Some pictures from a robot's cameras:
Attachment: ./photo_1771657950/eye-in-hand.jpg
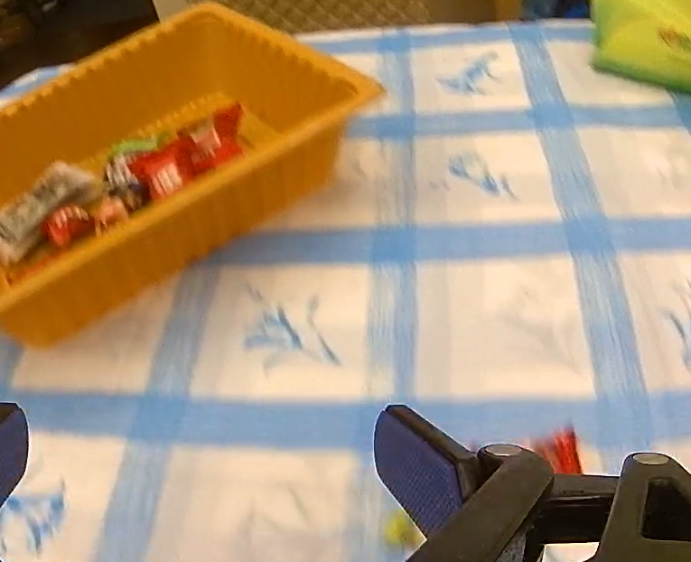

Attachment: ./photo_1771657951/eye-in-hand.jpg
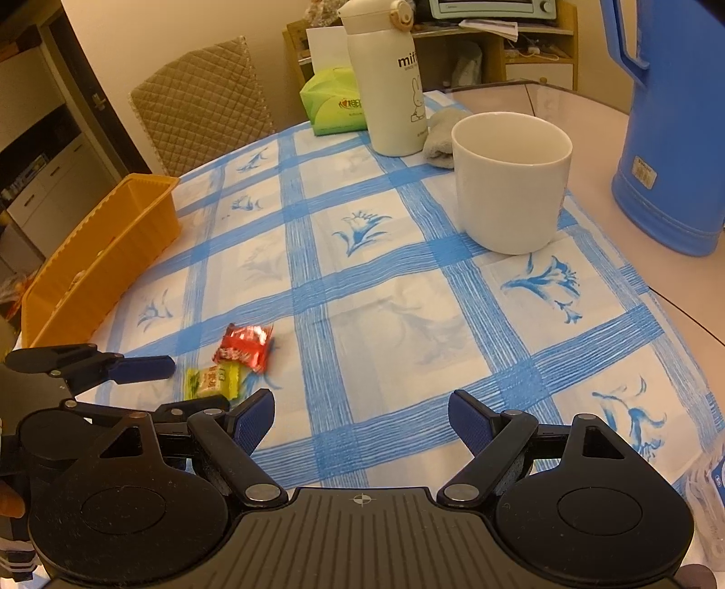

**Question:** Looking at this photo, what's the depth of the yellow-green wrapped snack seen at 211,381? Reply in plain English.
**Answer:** I'd estimate 0.215 metres.

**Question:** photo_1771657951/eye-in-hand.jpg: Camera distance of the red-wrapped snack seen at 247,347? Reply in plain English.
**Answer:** Approximately 0.224 metres.

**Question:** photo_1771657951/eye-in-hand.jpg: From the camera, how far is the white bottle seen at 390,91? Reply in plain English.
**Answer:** Roughly 0.285 metres.

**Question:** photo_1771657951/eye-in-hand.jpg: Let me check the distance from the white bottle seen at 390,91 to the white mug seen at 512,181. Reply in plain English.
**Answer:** That's roughly 0.190 metres.

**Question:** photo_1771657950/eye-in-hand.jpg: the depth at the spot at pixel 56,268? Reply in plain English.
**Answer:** It's 0.305 metres away.

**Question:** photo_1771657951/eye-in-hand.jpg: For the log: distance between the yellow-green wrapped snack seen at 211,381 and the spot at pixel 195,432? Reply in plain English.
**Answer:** Around 0.152 metres, point to point.

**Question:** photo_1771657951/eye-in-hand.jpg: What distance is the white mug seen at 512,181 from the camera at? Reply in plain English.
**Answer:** Roughly 0.176 metres.

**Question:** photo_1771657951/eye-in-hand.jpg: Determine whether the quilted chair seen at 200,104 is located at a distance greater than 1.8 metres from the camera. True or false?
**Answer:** false

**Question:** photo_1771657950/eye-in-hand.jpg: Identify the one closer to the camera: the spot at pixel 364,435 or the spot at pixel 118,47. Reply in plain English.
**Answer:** It looks like the spot at pixel 364,435 is nearer.

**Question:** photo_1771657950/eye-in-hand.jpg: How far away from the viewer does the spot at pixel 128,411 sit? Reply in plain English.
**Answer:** 0.323 metres or so.

